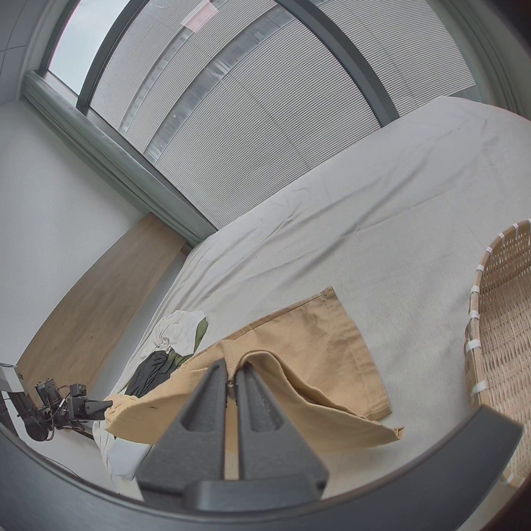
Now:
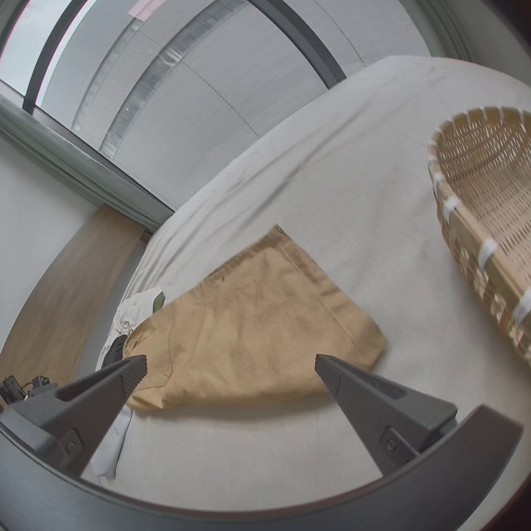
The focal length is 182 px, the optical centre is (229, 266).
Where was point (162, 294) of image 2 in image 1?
[206, 320]
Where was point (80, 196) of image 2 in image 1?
[128, 202]
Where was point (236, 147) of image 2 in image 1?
[284, 175]
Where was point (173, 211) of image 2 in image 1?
[216, 228]
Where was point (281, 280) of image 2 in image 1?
[328, 344]
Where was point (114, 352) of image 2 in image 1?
[151, 365]
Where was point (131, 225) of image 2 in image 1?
[174, 237]
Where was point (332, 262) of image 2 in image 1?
[376, 341]
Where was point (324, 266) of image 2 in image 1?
[368, 342]
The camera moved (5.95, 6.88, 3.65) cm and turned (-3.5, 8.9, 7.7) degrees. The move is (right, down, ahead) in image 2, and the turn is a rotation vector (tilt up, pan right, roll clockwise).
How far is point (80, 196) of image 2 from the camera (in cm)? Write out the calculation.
Same point in image 1: (128, 202)
Lens distortion: too large to triangulate
Estimated depth: about 112.5 cm
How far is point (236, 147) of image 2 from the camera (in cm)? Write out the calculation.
Same point in image 1: (284, 175)
Lens distortion: too large to triangulate
Estimated depth: about 99.7 cm
